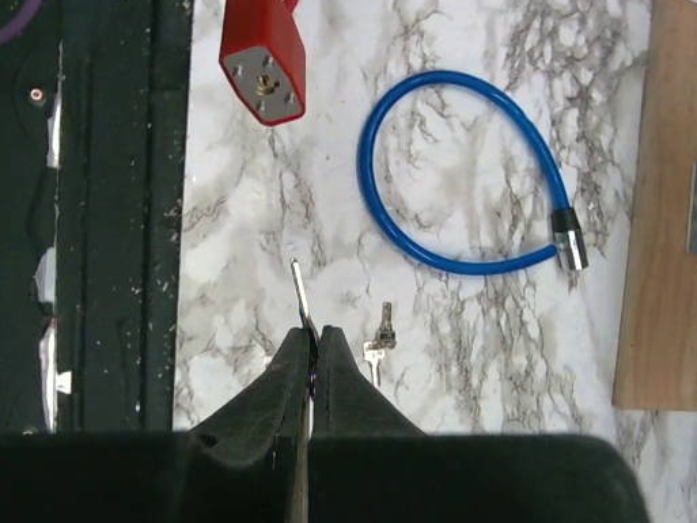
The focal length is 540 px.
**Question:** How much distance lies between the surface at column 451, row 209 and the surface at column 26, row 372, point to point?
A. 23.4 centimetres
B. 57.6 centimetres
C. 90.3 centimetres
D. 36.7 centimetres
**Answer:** D

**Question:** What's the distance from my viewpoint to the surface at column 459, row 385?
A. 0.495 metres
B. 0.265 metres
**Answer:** A

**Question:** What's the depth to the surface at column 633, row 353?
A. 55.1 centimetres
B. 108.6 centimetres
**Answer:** A

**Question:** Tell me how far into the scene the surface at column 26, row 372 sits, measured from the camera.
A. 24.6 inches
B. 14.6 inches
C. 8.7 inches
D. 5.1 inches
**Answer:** B

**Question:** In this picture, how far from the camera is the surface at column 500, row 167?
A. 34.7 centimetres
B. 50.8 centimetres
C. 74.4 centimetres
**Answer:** B

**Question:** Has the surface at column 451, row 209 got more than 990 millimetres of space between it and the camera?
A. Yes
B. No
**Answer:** B

